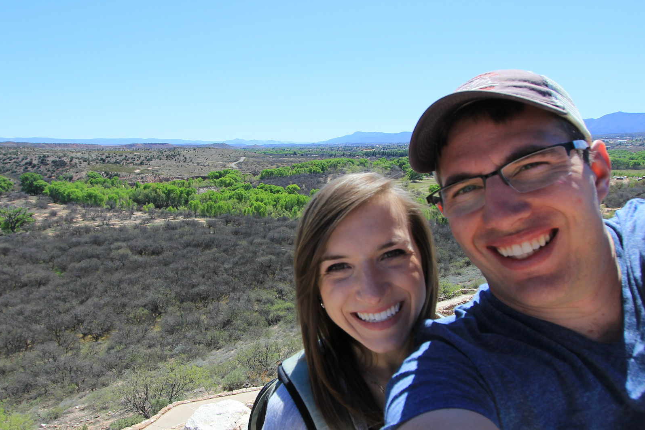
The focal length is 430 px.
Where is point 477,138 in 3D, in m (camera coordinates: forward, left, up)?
(1.30, -0.45, 0.22)

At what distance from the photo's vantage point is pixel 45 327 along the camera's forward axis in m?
11.7

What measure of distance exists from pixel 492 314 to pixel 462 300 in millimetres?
9846

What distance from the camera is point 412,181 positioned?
54459 millimetres

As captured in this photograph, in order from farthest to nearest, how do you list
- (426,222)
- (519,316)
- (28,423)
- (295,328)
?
(295,328), (28,423), (426,222), (519,316)

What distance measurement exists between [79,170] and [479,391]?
6932cm

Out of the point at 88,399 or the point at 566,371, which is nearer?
the point at 566,371

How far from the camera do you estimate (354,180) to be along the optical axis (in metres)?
1.65

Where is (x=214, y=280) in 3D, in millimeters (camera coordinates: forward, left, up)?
(15853, 4116, -2503)

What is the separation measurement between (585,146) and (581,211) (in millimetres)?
206

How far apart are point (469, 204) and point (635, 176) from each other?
184 feet

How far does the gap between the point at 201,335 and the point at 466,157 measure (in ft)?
37.1

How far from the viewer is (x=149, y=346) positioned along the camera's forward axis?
35.5 feet

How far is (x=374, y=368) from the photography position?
5.66 ft

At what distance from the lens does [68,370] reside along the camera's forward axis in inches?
369

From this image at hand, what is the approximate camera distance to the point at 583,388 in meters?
1.07

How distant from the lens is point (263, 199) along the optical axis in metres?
33.2

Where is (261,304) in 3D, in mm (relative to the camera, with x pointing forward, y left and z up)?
(13976, 2073, -2966)

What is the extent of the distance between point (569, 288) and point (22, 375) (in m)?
11.3

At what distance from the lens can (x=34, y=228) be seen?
2489 cm

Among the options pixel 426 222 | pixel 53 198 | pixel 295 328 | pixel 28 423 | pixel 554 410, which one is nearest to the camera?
pixel 554 410

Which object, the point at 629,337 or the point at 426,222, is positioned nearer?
the point at 629,337

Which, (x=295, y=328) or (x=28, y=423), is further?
(x=295, y=328)
